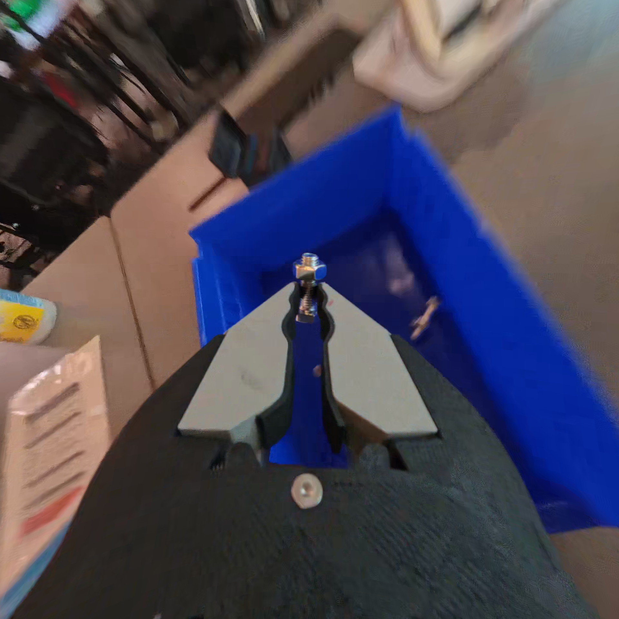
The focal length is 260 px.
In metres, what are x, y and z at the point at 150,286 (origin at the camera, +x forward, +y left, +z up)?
(0.408, 0.250, 0.036)

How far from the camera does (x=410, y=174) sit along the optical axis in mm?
217

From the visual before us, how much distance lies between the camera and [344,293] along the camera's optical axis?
11.25 inches

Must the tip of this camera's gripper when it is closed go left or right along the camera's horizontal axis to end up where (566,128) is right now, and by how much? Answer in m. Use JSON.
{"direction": "right", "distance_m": 0.246}

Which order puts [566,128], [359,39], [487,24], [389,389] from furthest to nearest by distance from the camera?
1. [359,39]
2. [566,128]
3. [487,24]
4. [389,389]

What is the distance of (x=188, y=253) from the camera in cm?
39.8

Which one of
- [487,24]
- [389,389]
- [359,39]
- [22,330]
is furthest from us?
[22,330]

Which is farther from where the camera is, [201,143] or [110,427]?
[201,143]

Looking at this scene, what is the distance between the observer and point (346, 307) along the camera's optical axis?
0.363 feet

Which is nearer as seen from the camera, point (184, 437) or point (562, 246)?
point (184, 437)

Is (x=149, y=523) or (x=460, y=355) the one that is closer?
(x=149, y=523)

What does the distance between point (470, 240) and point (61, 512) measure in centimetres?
55.2

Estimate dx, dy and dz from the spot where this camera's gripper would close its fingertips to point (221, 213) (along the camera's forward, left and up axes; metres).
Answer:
(0.092, 0.082, 0.075)

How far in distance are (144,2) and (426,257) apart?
4.784ft

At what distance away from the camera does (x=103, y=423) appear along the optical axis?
0.356 meters

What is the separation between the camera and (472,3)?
0.198 meters

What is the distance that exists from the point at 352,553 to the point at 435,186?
0.694ft

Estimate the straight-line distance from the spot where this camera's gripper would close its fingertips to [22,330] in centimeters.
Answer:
55.7

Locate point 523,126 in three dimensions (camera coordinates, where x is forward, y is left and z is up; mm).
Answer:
(264, -217, 186)

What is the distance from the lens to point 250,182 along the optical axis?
1.088ft

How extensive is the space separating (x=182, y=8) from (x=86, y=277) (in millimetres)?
1312

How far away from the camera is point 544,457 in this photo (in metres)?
0.173

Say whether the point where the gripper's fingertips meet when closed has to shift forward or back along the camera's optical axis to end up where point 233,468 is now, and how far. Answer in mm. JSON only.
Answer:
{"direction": "back", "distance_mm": 96}

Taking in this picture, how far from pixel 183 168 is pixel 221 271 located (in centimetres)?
31.5

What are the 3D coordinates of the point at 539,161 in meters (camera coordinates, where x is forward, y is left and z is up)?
(0.250, -0.221, 0.142)

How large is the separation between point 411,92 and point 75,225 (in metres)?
2.451

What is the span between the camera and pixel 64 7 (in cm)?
127.3
